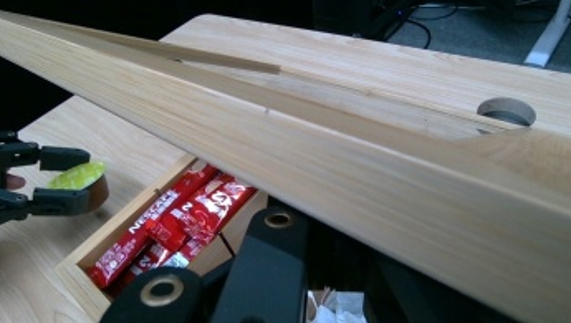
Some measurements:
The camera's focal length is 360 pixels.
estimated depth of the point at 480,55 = 56.2 inches
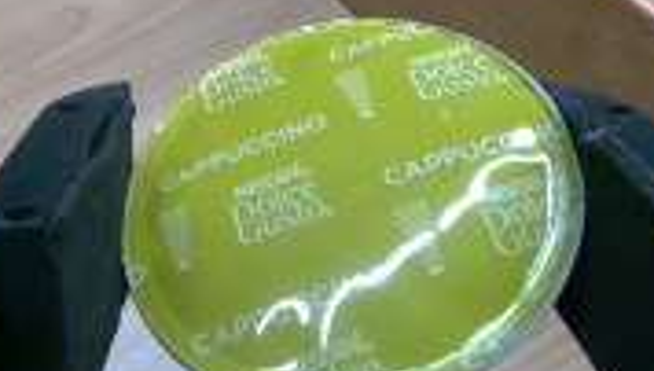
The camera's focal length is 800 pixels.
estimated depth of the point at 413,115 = 3.3 inches
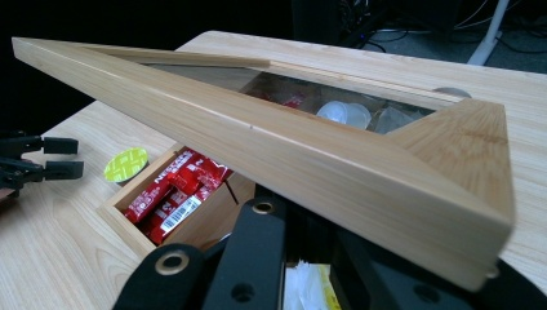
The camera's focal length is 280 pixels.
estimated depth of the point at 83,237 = 12.2 inches
